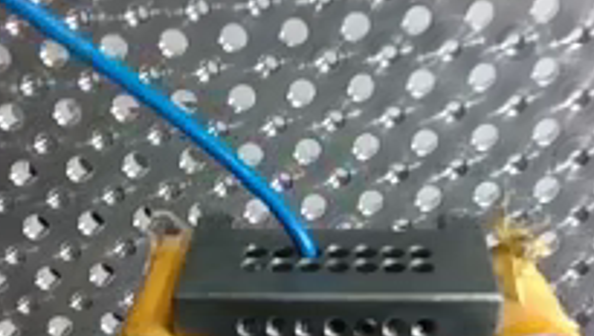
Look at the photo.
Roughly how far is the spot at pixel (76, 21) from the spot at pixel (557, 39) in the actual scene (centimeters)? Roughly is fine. About 16 centimeters
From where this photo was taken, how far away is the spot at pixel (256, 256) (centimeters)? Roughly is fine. About 12 centimeters
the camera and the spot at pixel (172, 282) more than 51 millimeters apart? Yes
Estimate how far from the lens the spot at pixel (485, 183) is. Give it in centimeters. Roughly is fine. About 30 centimeters
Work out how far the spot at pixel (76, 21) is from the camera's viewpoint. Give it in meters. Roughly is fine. About 0.29 meters
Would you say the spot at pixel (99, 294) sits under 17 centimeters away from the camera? No
